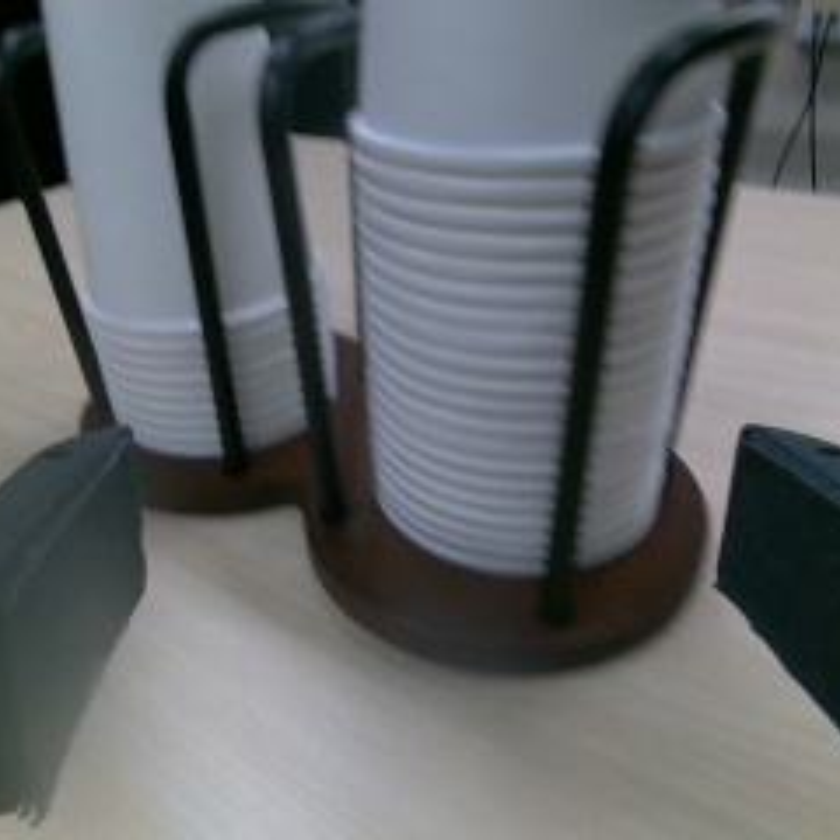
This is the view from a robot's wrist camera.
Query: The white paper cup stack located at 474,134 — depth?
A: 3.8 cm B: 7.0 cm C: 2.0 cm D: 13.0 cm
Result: D: 13.0 cm
